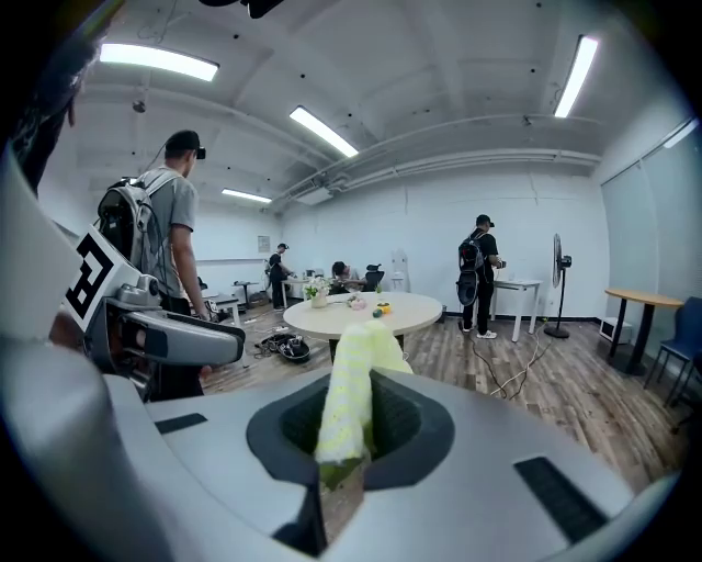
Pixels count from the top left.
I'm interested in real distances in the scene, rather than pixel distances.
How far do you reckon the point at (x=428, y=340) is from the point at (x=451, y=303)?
~129 cm
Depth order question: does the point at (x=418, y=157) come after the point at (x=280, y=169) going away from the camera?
no
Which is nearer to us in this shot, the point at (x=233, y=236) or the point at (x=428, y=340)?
the point at (x=428, y=340)
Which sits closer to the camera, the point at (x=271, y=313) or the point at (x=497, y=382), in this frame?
the point at (x=497, y=382)
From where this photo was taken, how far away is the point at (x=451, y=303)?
~295 cm
